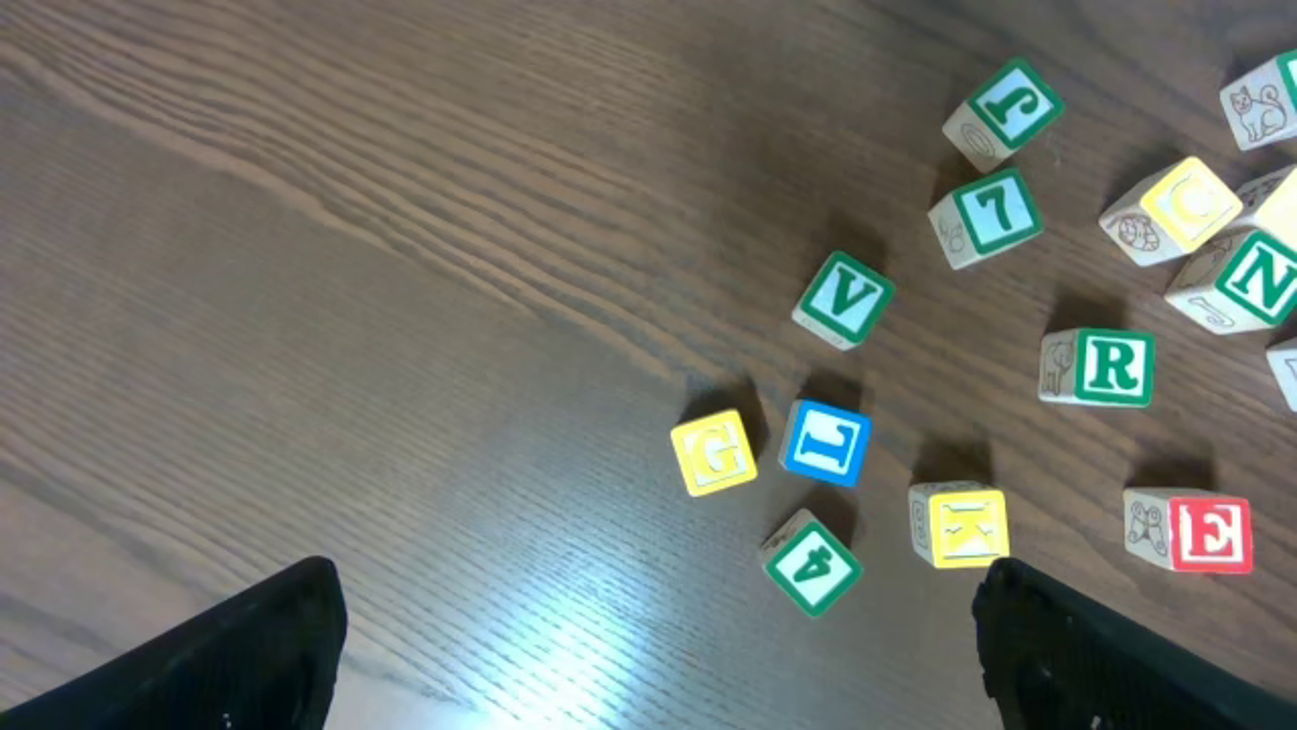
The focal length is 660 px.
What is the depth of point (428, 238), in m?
0.32
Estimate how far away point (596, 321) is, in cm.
31.3
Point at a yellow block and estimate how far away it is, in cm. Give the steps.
Location: (710, 439)
Edge pixels: (679, 463), (748, 442)
Span in the image = √((748 - 679)² + (463 - 442)²) = 72 px
Real span ≈ 3.0 cm
Distance = focal length × real span / span in the image = 660 × 3.0 / 72 = 27.5 cm
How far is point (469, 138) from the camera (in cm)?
32.4
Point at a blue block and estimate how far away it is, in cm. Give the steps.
Location: (825, 439)
Edge pixels: (787, 433), (863, 453)
Span in the image = √((863 - 787)² + (453 - 433)²) = 79 px
Real span ≈ 3.2 cm
Distance = focal length × real span / span in the image = 660 × 3.2 / 79 = 26.7 cm
